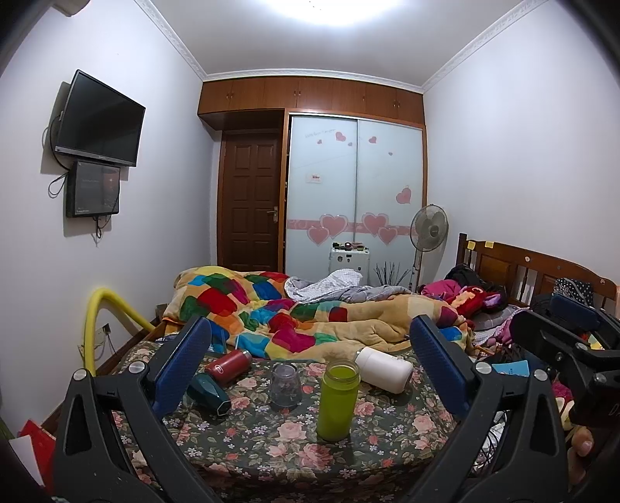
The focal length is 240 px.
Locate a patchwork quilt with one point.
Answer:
(278, 309)

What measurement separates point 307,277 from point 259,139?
6.171 ft

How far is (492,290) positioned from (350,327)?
0.937 metres

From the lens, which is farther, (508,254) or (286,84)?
(286,84)

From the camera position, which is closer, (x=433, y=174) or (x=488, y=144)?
(x=488, y=144)

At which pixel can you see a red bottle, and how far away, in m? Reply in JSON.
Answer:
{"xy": [229, 360], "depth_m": 0.511}

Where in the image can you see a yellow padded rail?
(90,325)

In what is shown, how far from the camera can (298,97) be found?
7.110 ft

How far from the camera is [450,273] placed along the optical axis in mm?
1577

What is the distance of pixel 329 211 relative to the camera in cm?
241.9

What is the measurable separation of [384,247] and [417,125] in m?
1.464

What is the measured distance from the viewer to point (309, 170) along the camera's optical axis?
2.349m

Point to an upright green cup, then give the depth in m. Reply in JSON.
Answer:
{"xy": [336, 399], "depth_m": 0.317}

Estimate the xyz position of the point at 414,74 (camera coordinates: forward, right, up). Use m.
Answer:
(1.863, 1.119, 1.883)

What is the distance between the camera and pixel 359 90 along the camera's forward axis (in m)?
2.165

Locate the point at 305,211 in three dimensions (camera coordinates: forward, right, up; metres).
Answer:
(2.417, -0.049, 0.384)

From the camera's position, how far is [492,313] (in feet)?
3.358

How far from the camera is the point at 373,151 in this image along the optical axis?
2316mm

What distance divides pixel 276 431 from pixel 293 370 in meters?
0.141

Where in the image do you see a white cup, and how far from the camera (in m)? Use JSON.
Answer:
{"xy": [384, 370], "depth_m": 0.468}

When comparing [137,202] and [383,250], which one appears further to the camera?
[383,250]

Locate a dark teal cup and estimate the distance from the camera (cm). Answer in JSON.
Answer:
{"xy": [210, 393], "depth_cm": 38.7}

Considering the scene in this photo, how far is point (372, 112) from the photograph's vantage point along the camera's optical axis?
2215 mm
